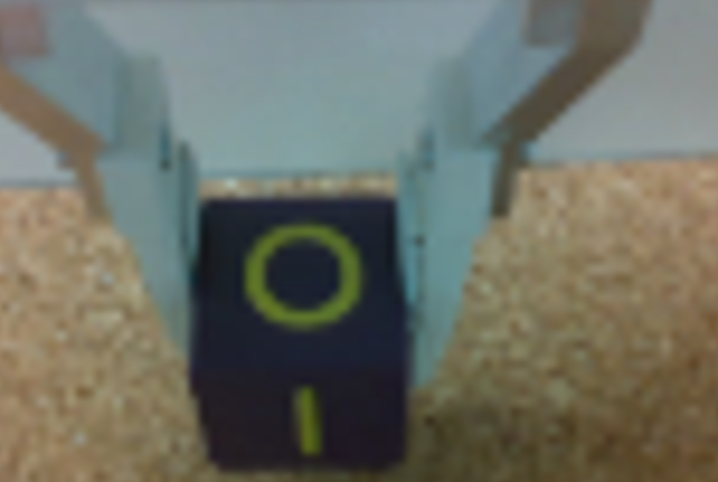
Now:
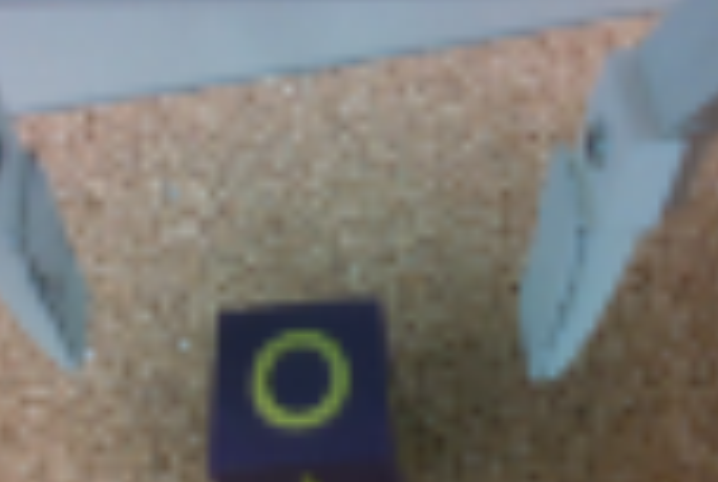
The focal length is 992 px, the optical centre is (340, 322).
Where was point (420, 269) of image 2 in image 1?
hidden
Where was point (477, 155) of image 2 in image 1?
hidden
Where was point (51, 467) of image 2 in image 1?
out of view
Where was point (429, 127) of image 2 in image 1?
hidden
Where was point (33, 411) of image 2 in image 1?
out of view
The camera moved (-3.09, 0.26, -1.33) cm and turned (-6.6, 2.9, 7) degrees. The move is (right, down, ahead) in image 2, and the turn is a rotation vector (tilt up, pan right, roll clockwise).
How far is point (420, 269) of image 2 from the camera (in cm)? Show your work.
Same point in image 1: hidden, so can't triangulate
Estimated depth ~ 23.9 cm
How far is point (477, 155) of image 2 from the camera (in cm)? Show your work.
Same point in image 1: hidden, so can't triangulate
Estimated depth ~ 25.6 cm
